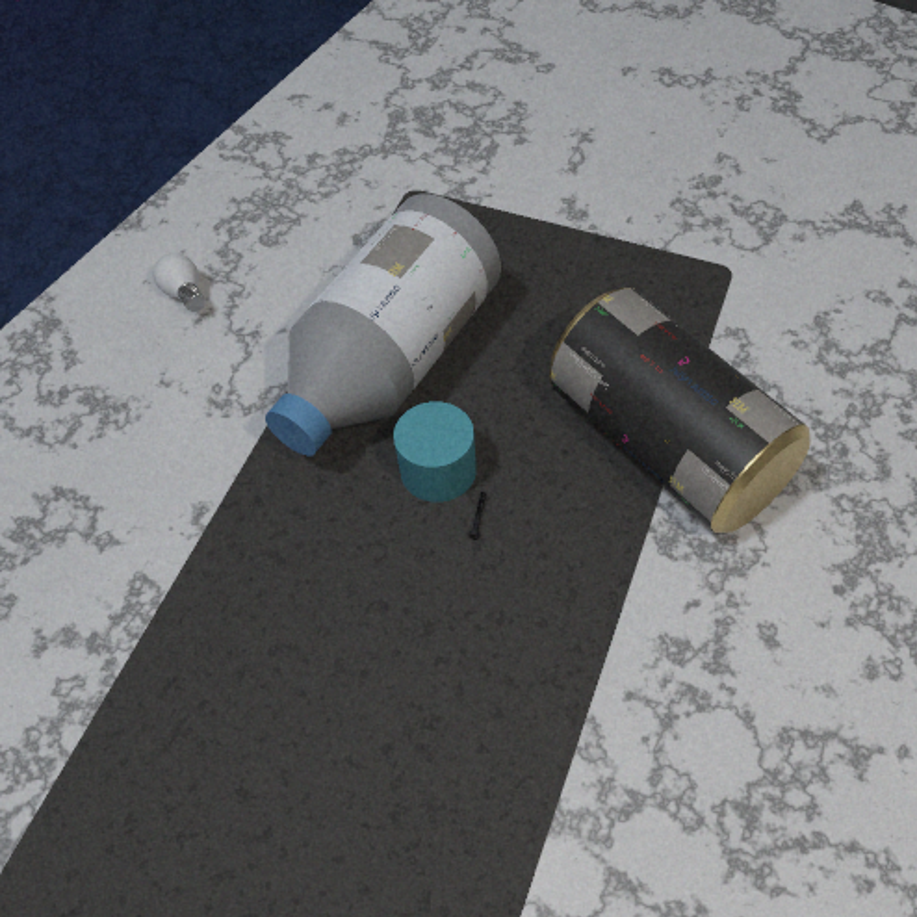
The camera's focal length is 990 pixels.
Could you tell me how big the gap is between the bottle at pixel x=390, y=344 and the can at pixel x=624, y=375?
about 0.06m
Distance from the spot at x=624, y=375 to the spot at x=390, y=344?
about 0.12m
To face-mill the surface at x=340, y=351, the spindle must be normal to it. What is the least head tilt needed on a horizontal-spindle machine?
about 52 deg
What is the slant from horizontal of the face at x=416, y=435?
about 0 deg
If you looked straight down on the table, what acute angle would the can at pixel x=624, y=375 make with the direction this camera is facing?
about 35 deg
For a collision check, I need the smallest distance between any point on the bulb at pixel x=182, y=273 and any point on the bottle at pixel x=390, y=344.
about 0.08m
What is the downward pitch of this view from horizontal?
about 56 deg
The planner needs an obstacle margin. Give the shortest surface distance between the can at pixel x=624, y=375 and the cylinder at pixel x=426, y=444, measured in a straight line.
about 0.05m
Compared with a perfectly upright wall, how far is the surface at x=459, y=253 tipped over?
about 48 deg
